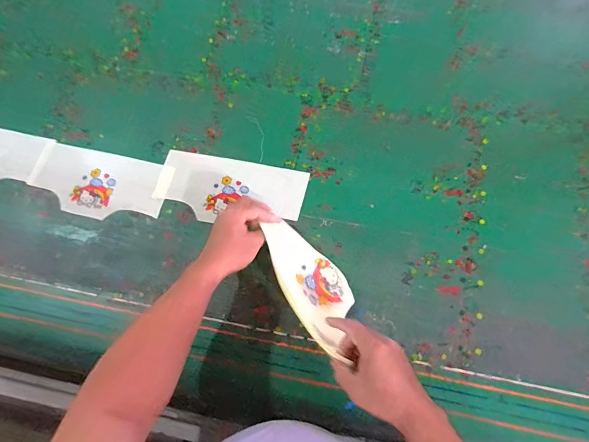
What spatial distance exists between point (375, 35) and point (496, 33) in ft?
0.859

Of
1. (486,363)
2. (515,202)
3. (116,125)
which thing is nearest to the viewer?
(486,363)

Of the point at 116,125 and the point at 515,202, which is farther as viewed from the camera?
the point at 116,125

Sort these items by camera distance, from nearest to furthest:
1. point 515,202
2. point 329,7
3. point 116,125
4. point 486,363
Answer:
1. point 486,363
2. point 515,202
3. point 116,125
4. point 329,7

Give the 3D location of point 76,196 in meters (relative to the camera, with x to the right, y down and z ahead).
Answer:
(-0.426, -0.048, 0.732)

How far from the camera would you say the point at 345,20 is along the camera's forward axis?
2.839 feet

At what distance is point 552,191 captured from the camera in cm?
70.0

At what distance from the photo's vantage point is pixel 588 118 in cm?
74.6

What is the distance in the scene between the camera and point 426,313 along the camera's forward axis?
2.077ft

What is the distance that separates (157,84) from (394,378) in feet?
2.416

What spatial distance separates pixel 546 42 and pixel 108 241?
99.6 centimetres

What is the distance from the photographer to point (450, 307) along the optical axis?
0.634 m

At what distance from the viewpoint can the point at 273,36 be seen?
853mm

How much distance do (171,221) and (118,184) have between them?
0.142 metres

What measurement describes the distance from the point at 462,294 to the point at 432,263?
0.070 meters

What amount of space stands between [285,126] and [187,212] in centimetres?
26.3

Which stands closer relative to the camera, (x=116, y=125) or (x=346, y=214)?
(x=346, y=214)

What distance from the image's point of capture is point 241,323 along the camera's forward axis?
0.631m

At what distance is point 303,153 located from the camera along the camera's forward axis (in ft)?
2.452

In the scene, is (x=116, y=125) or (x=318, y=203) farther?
(x=116, y=125)

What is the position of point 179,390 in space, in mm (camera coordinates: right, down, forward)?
(-185, 272, 603)

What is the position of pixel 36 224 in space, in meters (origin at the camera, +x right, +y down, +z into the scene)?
(-0.497, 0.007, 0.720)

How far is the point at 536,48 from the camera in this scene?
2.647 ft
